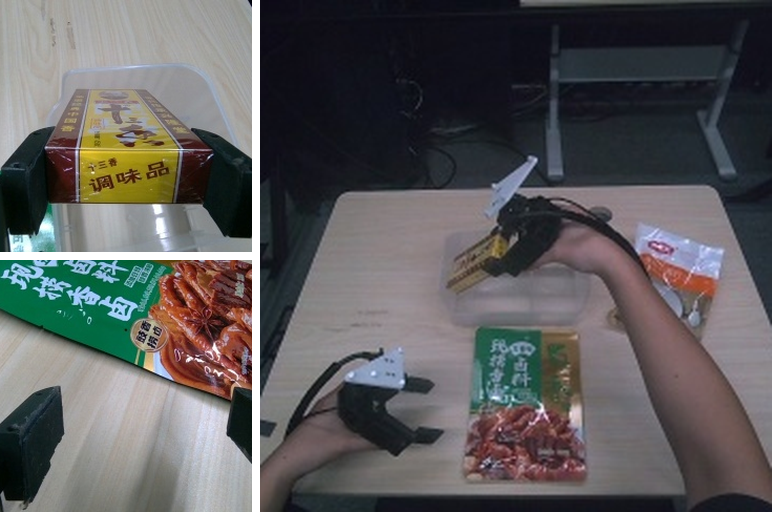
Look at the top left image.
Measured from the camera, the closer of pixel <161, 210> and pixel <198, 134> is pixel <198, 134>.
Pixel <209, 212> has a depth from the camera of eighty-six millimetres.
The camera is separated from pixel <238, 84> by three hundred thirty-nine millimetres.
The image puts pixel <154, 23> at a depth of three hundred fifty-four millimetres.
